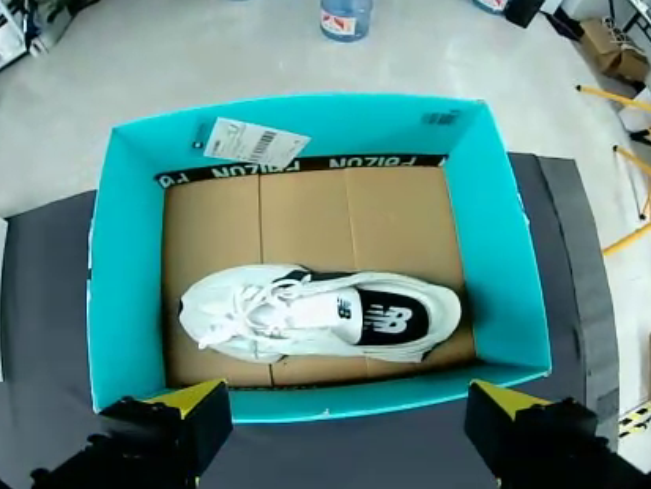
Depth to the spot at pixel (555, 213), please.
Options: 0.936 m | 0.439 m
0.439 m
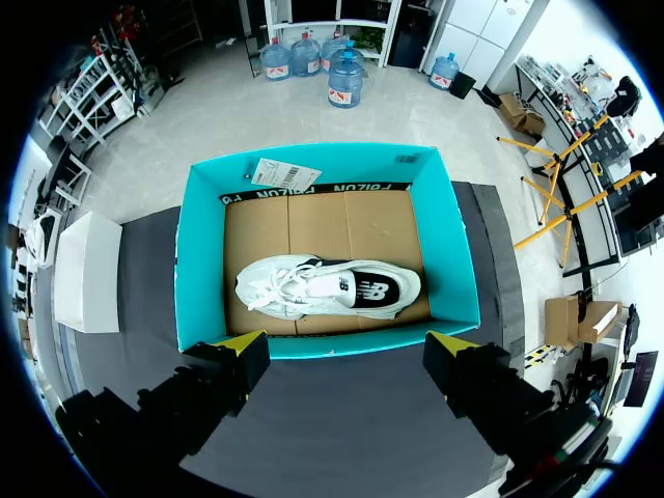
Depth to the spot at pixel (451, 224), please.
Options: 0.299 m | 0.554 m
0.299 m
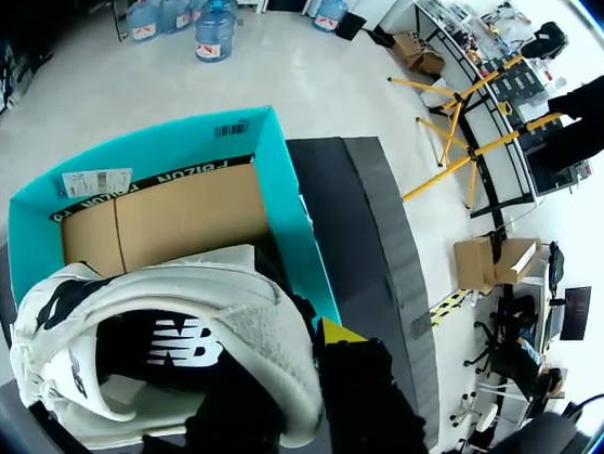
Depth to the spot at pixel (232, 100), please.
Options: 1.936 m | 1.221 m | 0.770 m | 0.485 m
1.221 m
